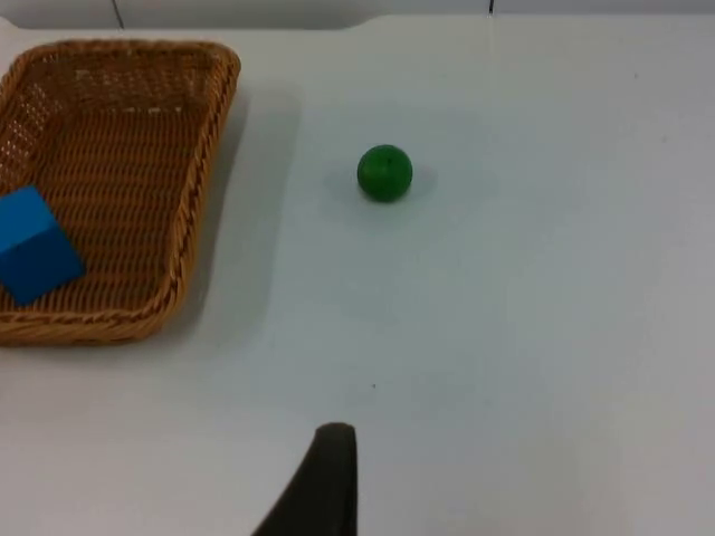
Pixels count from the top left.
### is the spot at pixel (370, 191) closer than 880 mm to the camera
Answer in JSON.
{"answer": true}

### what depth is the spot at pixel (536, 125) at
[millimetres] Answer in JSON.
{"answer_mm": 595}

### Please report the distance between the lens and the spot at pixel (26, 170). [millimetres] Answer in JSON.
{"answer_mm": 551}

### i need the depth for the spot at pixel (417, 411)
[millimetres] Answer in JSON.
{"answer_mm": 428}

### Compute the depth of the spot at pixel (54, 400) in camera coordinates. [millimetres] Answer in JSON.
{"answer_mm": 445}

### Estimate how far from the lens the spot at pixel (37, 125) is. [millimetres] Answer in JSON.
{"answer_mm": 573}

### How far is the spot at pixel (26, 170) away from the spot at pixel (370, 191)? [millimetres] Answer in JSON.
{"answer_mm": 277}

